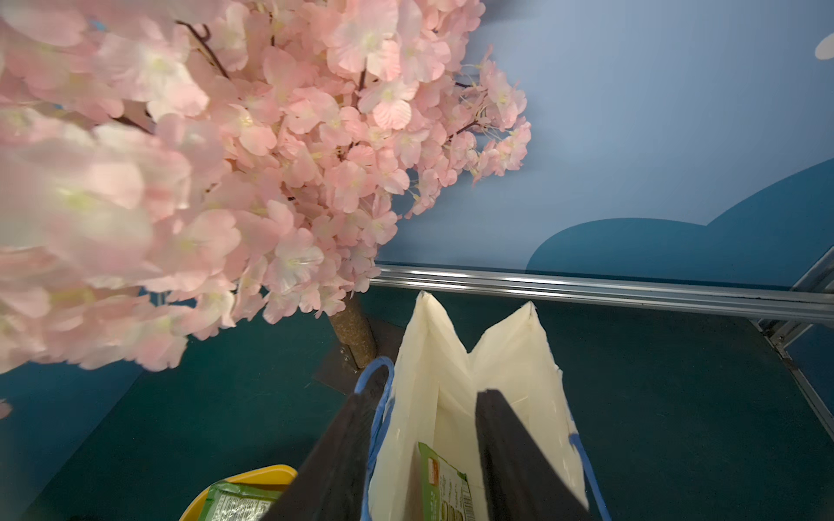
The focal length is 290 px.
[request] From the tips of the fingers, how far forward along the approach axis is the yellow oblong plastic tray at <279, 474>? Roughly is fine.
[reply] about 16 centimeters
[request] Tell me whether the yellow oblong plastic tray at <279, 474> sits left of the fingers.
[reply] yes
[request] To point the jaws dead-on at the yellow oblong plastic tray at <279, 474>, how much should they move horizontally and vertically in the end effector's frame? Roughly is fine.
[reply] left by 19 centimeters, then down by 35 centimeters
